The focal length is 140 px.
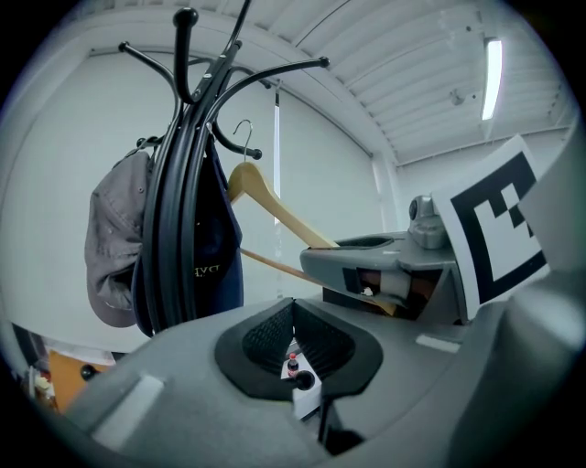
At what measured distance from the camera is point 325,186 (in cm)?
103.7

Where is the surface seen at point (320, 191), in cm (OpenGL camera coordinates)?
(19.6, 30.4, -98.1)

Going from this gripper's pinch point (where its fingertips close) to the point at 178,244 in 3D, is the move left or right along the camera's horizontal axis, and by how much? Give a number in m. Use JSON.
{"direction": "left", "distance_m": 0.121}

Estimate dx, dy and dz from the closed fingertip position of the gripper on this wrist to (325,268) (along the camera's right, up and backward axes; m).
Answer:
(0.019, 0.024, -0.001)

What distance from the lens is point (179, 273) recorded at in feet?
0.362

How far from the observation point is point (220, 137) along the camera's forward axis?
17.0 centimetres

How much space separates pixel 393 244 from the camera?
9.2 cm

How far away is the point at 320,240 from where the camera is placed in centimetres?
14.1

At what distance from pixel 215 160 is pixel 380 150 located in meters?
2.592

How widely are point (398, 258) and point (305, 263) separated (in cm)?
8.4

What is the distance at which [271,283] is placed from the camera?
0.667m

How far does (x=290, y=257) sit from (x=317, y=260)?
0.647 m

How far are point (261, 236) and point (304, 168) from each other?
0.579m

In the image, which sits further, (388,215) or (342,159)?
(388,215)

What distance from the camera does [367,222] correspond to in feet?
4.767

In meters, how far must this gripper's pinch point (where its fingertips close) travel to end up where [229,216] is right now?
0.133

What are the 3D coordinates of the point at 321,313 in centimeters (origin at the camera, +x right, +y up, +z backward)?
(1.8, -5.2, -8.0)

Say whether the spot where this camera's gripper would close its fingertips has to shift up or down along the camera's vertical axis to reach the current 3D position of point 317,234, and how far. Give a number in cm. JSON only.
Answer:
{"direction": "up", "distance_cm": 5.1}

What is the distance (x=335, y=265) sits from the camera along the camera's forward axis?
0.101 metres

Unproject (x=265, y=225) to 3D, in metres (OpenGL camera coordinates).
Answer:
(-0.141, 0.037, -0.681)

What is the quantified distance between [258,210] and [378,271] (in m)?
0.645

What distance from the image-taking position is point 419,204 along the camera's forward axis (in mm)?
83

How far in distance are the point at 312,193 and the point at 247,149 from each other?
0.749 metres

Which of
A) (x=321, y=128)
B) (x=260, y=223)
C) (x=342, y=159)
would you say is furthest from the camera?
(x=342, y=159)

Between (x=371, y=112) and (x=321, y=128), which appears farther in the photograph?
(x=371, y=112)

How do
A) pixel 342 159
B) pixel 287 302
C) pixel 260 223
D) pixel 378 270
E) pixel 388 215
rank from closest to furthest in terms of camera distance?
pixel 378 270, pixel 287 302, pixel 260 223, pixel 342 159, pixel 388 215

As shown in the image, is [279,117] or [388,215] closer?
[279,117]
